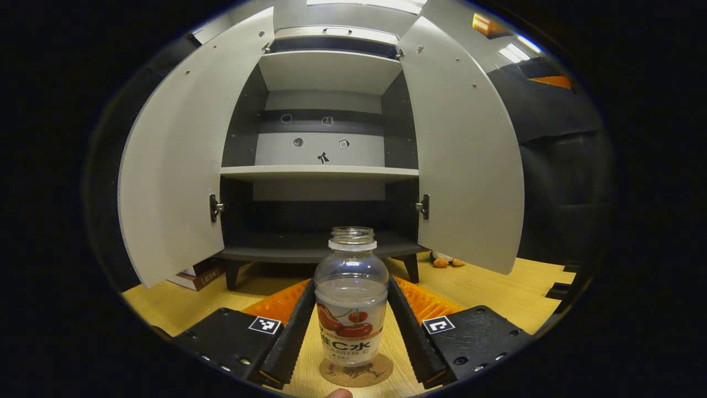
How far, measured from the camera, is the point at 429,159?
344mm

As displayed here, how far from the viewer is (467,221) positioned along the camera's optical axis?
9.82 inches

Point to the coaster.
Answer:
[356,371]

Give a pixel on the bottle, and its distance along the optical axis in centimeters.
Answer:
(352,299), 10.1 centimeters

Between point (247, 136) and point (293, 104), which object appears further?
point (293, 104)

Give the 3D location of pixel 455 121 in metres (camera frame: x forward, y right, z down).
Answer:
(0.249, 0.188, -0.164)

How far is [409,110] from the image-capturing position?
1.337 feet

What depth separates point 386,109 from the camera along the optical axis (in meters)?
0.56

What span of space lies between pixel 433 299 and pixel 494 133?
0.830 feet

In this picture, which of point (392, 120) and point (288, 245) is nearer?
point (288, 245)

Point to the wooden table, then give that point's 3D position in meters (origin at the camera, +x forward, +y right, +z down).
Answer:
(486,288), at (0.315, 0.360, 0.263)

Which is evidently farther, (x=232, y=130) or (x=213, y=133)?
(x=232, y=130)

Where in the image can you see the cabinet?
(321,171)

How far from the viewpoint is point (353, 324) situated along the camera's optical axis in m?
0.10

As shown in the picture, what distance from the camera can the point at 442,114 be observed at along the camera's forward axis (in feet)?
0.92

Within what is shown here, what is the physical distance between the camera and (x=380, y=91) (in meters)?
0.58

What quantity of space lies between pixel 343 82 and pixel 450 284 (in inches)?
32.80

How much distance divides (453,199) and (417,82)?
345 mm

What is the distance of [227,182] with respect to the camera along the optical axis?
0.33m

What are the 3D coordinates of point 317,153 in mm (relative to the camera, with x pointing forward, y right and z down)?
(579, -119, -189)
